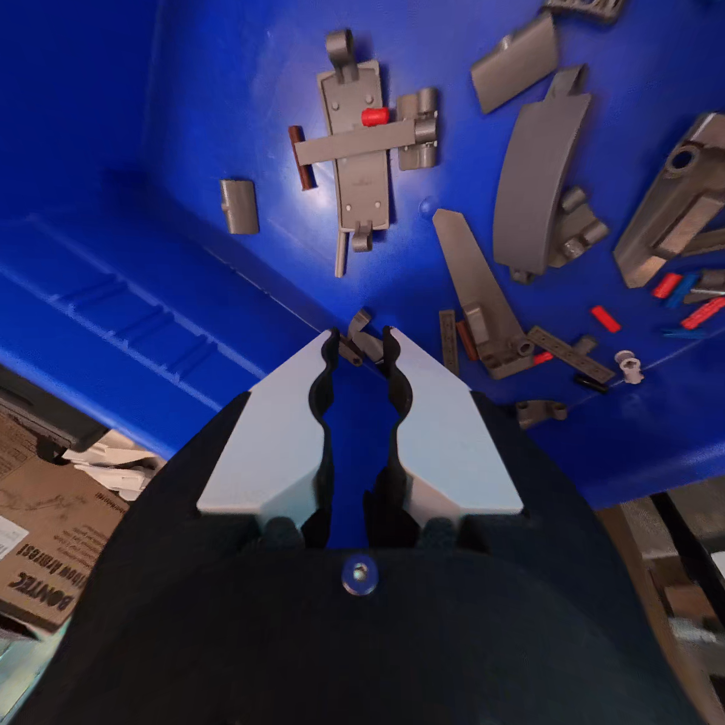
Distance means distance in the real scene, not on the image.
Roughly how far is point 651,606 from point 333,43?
56.4 cm

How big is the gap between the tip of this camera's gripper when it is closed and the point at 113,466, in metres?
0.350

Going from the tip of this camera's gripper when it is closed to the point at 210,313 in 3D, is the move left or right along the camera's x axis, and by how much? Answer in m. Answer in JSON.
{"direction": "left", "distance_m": 0.075}

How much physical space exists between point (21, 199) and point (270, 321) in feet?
0.350

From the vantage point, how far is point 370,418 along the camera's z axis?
0.174 metres

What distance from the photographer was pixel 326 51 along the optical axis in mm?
103

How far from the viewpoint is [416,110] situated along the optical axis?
0.114m

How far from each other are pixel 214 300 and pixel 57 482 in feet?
1.401

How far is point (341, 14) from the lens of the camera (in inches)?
4.21

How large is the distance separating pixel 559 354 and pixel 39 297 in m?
0.225

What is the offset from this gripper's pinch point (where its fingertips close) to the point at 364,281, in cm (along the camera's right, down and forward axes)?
(0.1, -2.8, 1.0)

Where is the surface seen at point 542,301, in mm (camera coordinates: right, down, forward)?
(86, -29, 144)

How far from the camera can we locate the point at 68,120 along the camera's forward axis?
11.9cm

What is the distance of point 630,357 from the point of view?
14.2 centimetres

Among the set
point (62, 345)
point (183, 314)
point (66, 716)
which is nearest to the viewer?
point (66, 716)

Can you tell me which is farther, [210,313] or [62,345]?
[210,313]

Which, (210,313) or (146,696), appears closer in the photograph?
(146,696)

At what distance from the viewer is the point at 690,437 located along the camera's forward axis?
0.120 m

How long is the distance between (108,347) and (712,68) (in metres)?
0.223

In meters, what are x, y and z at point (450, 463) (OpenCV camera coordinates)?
(0.021, 0.024, 0.072)

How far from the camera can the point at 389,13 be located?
0.342 ft

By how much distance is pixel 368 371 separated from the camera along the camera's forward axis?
0.631 ft

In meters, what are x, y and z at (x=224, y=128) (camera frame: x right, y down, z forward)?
(-0.062, -0.105, 0.137)

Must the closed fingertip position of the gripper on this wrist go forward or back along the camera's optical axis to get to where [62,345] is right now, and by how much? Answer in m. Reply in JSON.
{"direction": "back", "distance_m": 0.043}

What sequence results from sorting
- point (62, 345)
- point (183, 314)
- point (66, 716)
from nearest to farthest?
point (66, 716) → point (62, 345) → point (183, 314)

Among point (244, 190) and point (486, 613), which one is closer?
point (486, 613)

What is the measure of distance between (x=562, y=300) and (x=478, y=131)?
0.267 ft
